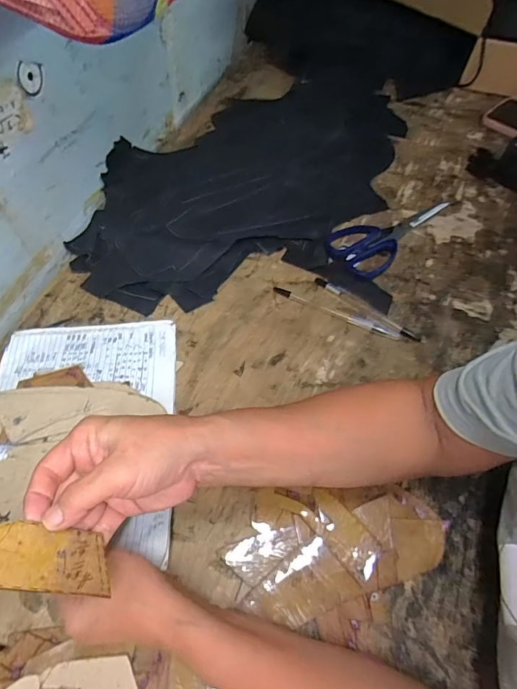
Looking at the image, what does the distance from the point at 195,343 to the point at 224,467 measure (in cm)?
22.8

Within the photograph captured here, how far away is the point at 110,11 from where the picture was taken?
29.1 centimetres

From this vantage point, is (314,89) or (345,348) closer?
(345,348)

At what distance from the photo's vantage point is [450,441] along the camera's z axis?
0.33m

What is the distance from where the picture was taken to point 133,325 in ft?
1.57

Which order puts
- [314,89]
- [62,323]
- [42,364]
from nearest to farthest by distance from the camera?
1. [42,364]
2. [62,323]
3. [314,89]

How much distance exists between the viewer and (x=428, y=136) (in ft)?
2.29

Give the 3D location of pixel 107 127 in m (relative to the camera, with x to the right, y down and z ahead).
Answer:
(-0.208, -0.292, 0.564)

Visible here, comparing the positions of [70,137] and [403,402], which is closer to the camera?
[403,402]

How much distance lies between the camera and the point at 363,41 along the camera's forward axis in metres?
0.75

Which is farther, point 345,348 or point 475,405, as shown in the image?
point 345,348

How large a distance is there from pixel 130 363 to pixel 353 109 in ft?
1.80

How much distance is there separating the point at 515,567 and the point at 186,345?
0.34 m

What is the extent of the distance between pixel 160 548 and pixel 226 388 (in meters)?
0.18

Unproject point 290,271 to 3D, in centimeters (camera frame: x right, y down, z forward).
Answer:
(3.4, -9.0, 54.5)

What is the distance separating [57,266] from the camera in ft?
1.78

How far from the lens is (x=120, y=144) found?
59.5 centimetres

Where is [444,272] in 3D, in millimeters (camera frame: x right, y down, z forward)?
(218, -85, 555)

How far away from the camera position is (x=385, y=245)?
56.8 centimetres

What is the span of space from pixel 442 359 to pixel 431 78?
1.707ft

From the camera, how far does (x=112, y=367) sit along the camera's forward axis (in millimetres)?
442

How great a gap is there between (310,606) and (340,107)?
2.303ft

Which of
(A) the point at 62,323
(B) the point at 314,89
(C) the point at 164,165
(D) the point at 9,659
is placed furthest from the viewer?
(B) the point at 314,89
